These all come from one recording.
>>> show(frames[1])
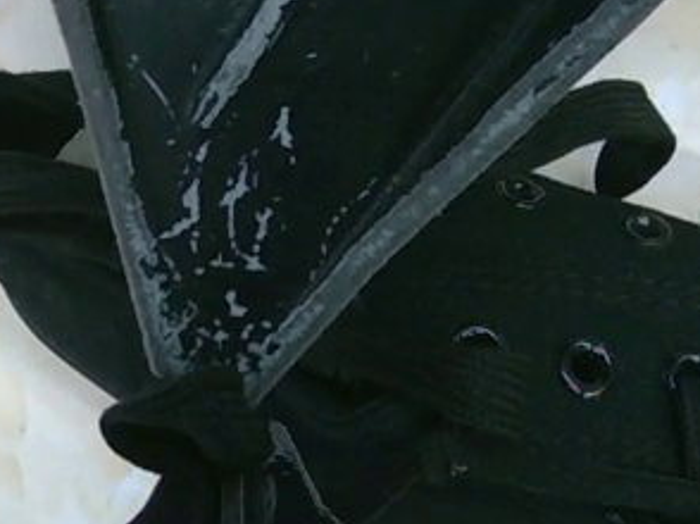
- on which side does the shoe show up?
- Right.
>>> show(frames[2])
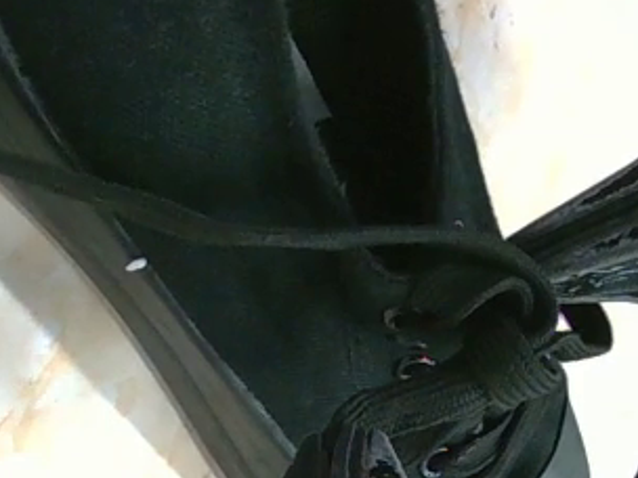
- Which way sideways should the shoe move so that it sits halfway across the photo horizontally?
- Right.
